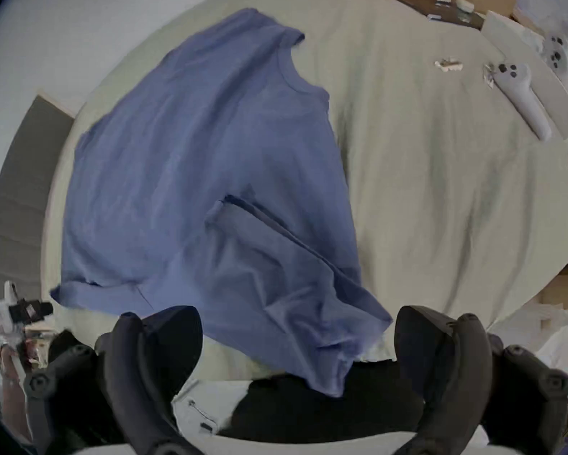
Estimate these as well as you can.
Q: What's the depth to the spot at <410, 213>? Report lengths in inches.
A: 6 in
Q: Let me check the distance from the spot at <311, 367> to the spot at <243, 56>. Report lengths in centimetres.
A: 38 cm
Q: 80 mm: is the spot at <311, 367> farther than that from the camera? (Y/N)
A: Y
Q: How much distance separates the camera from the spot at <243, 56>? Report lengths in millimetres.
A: 225 mm
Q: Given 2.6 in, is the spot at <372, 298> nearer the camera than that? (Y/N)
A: N
